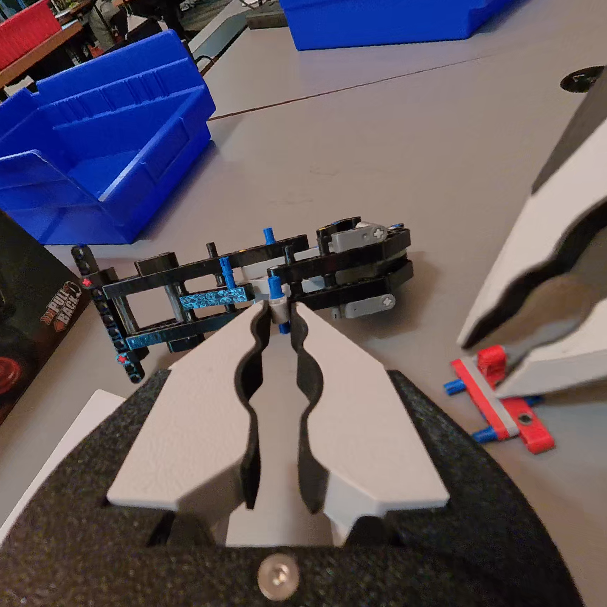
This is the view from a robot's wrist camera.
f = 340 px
What's the distance between point (516, 375) and point (139, 228)? Report lengths in mm. Just the number.

337

What's the camera depth reading for point (535, 437)? Report lengths in mm. Just the number.

133

Need the closer of point (139, 228) and point (516, 375) to the camera.

point (516, 375)

Could you work out the distance between point (535, 437) and point (175, 394)? Report lengths in mm. Just the number.

135

If I'm looking through this camera, how far away is point (75, 234)? Report lengths in mm. Just the number.

355

What's farther from the viewpoint: point (118, 439) or point (64, 98)?

point (64, 98)

Depth reading at point (175, 394)? Report lengths in mm. Just the number.

84

